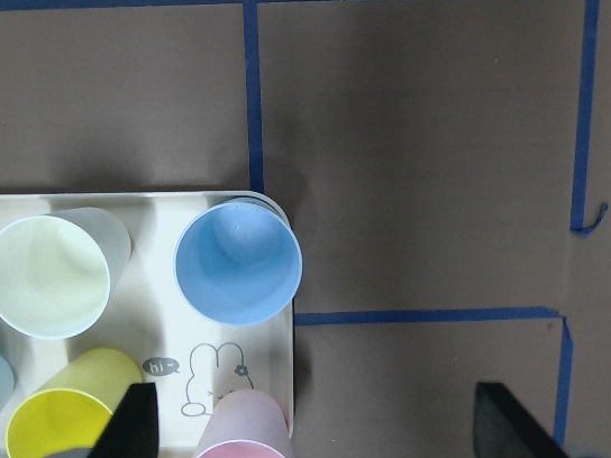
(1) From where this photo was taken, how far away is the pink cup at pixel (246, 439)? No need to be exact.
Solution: about 33 centimetres
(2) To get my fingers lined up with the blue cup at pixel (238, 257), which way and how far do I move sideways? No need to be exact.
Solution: 5 centimetres to the left
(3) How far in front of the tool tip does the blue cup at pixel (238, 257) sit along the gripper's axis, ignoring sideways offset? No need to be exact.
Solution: about 23 centimetres
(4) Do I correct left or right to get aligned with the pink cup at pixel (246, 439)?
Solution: left
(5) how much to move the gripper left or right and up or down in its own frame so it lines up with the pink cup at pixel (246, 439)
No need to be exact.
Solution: 4 centimetres to the left; 11 centimetres down
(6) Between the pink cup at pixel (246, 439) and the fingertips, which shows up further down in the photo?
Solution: the pink cup at pixel (246, 439)
